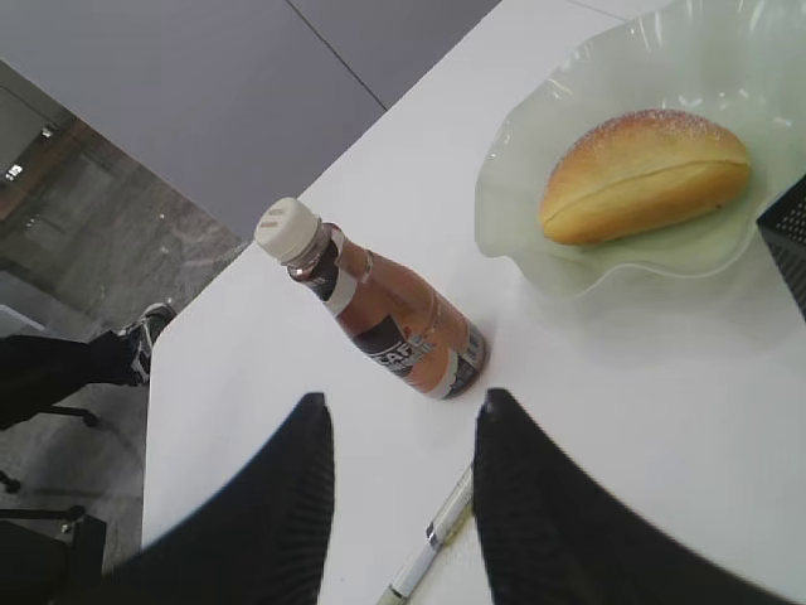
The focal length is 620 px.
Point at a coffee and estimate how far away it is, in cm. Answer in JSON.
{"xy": [378, 315], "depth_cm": 34.6}
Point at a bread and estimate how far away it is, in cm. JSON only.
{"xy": [646, 173], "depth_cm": 32.4}
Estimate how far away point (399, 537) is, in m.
0.365
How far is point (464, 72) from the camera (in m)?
0.641
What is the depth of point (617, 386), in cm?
32.8
